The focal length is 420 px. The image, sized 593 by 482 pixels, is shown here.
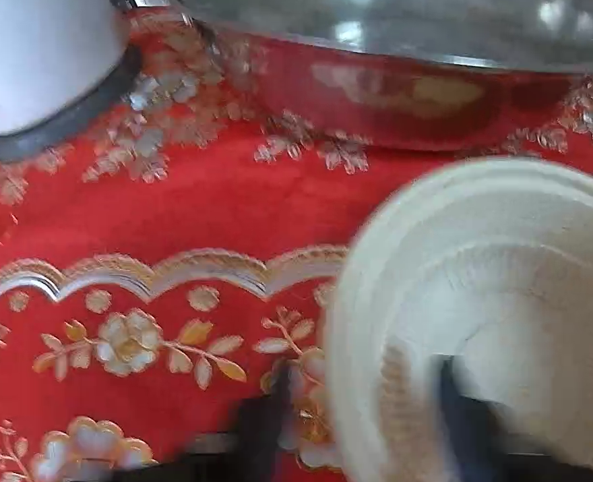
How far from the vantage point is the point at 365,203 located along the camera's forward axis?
0.622 ft

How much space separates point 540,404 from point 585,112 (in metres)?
0.213

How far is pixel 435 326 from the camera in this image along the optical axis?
0.146 meters

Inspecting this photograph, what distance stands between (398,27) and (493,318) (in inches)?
8.19

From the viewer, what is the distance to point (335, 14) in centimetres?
25.7

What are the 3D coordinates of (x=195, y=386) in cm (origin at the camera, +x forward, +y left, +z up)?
(14.7, 3.9, -5.3)

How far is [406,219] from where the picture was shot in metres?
0.126

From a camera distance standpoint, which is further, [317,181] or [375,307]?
[317,181]

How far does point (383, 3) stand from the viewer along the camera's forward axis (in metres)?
0.257

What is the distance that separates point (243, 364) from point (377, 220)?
0.241 feet

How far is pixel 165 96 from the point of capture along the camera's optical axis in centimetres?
25.4

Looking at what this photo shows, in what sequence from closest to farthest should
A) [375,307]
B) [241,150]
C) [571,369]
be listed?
[375,307] < [571,369] < [241,150]

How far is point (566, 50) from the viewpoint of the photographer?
18.5cm

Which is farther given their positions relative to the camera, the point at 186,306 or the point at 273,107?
the point at 273,107

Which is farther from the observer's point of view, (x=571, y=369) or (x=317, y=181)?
(x=317, y=181)

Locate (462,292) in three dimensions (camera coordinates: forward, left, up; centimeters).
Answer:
(15.2, -6.4, -2.0)

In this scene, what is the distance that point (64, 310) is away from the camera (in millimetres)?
169

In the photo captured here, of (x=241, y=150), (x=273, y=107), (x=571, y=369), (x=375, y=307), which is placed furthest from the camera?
(x=241, y=150)

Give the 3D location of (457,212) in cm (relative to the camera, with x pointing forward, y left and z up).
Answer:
(13.5, -5.5, 1.0)

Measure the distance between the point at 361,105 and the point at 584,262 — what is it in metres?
0.113

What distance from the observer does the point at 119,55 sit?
252 mm

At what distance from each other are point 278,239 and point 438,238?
7.2 cm

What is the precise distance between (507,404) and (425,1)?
26.1 centimetres
